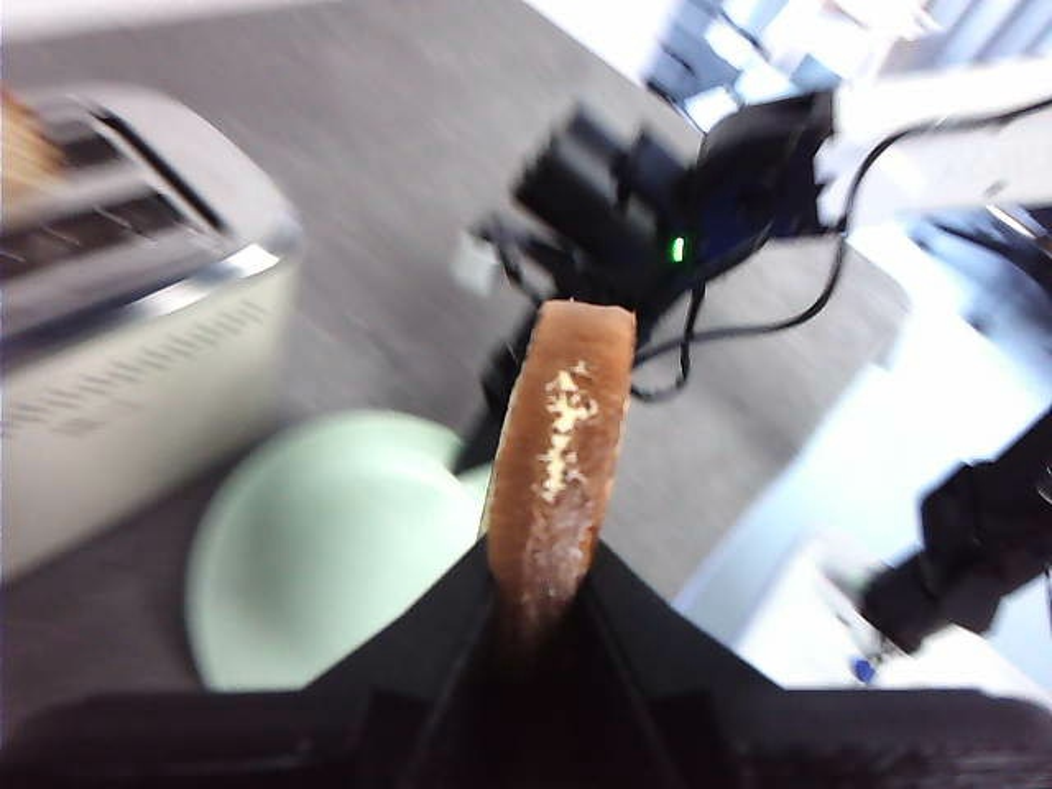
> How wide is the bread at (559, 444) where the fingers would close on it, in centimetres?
1.6 centimetres
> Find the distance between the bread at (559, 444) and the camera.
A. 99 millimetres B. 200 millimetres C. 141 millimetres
A
